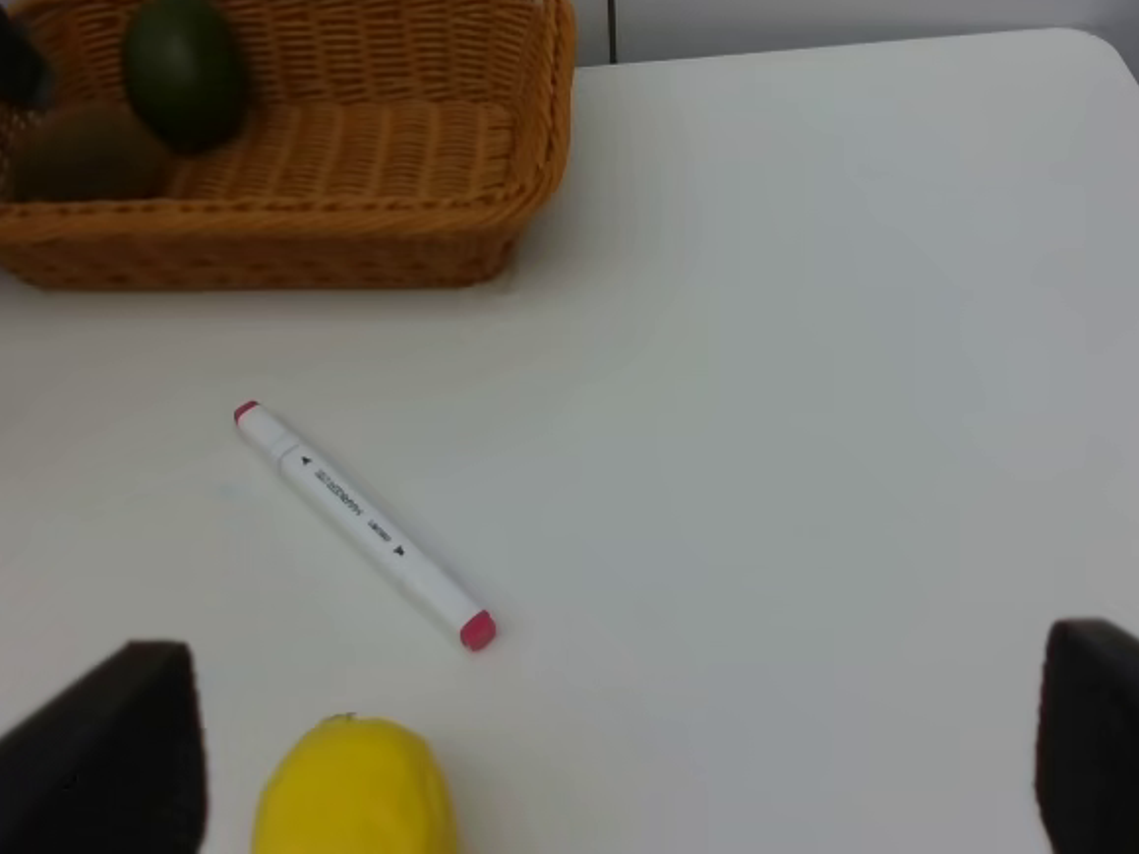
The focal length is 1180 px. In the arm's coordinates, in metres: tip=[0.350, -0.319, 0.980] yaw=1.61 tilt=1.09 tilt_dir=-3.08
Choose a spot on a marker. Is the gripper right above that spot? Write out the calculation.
Marker: pixel (362, 526)
Going straight down, the gripper lands: below the image
Offset right in the image ≈ -0.094 m
Offset up in the image ≈ 0.188 m
Image right, in the arm's axes = (cos(yaw), sin(yaw)) = (cos(1.61), sin(1.61)) = (-0.039, 0.999)
Image up, in the arm's axes = (-sin(yaw), cos(yaw)) = (-0.999, -0.039)
Move = offset right · image right + offset up · image up = -0.094 · (-0.039, 0.999) + 0.188 · (-0.999, -0.039) = (-0.184, -0.101) m
Target = tip + move = (0.350, -0.319) + (-0.184, -0.101) = (0.166, -0.420) m
Distance to move = √((-0.184)² + (-0.101)²) = 0.210 m
Lined up (within 0.02 m)? 0.210 ≥ 0.02, so no
